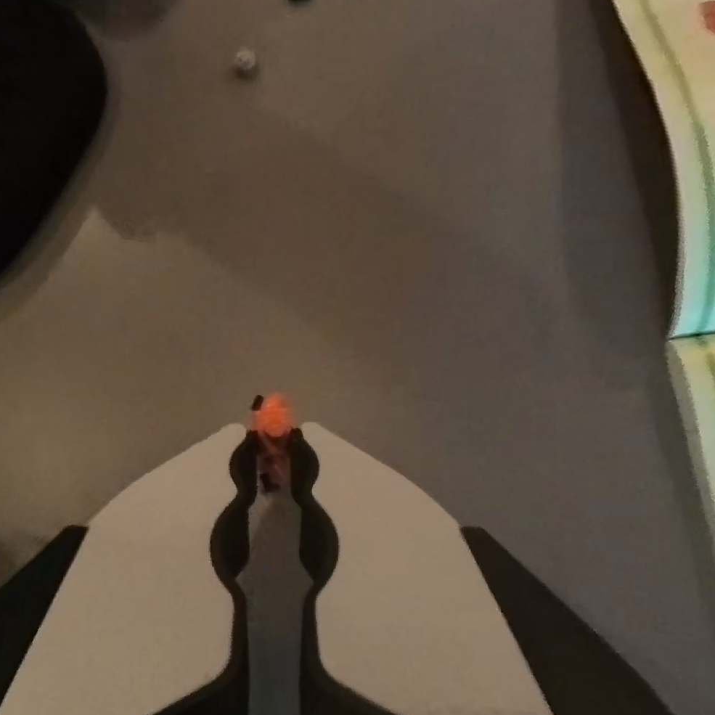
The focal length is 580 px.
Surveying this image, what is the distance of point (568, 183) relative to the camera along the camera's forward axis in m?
0.204

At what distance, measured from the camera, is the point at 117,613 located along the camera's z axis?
0.070m

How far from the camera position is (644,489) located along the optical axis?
0.166 meters

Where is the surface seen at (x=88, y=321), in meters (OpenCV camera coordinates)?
(-0.091, -0.011, 0.190)

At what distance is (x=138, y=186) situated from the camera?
21.0cm

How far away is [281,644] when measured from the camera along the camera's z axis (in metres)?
0.149

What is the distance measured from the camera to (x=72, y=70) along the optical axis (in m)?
0.215

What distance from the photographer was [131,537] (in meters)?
0.085

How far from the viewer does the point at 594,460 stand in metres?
0.169

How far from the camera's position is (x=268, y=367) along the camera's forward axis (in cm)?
18.2
